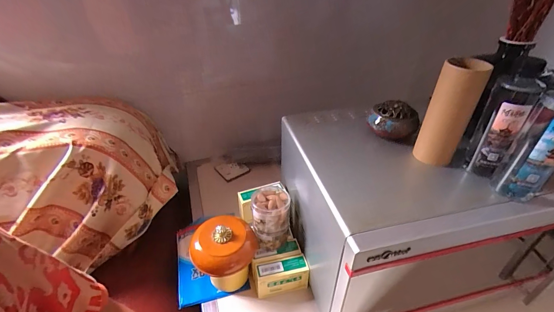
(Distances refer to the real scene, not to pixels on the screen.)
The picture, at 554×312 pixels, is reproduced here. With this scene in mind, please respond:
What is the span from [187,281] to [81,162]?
0.33 m

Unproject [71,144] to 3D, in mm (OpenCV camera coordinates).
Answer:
(-404, -23, 561)

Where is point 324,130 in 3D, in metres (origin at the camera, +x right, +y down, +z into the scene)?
(0.100, -0.054, 0.598)

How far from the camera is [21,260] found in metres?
0.23

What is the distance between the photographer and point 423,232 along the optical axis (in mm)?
365

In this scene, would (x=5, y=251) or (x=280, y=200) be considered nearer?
(x=5, y=251)

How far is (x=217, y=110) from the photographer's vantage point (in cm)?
128.4

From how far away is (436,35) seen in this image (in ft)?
2.48

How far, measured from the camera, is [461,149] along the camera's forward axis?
1.608ft

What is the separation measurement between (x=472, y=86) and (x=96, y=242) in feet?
2.43

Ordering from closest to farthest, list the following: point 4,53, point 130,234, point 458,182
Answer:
point 458,182 < point 130,234 < point 4,53

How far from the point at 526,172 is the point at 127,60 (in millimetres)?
1443

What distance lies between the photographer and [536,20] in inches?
17.11

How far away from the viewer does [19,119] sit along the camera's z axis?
60.5 centimetres

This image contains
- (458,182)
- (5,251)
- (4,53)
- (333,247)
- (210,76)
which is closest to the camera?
(5,251)

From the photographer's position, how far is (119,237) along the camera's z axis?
609mm

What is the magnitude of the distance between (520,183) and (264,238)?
431 millimetres

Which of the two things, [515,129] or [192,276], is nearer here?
[515,129]

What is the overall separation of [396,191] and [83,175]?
0.62 metres

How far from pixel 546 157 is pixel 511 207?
0.263 ft

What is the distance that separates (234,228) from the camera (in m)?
0.55

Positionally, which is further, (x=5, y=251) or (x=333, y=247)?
(x=333, y=247)

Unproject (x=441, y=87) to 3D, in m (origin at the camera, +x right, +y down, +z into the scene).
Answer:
(0.243, -0.101, 0.420)
